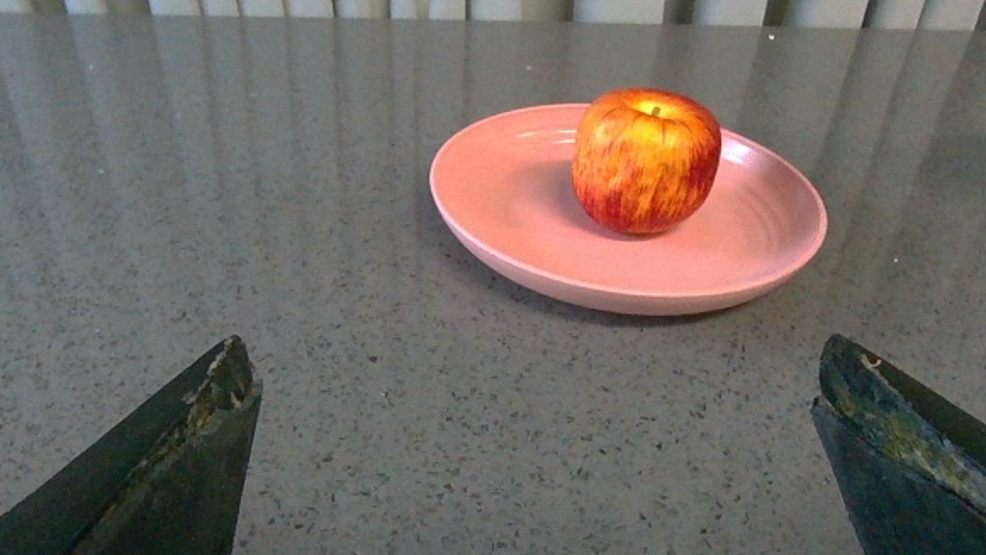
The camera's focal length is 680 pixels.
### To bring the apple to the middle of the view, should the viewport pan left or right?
Right.

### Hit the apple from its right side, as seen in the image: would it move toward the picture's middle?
Yes.

